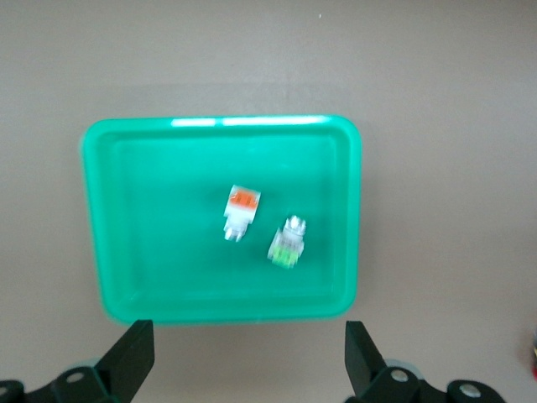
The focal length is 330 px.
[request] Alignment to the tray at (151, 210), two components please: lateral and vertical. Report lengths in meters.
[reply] 0.146 m to the left, 0.033 m up
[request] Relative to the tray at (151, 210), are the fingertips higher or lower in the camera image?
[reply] lower
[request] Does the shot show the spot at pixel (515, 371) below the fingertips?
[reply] yes
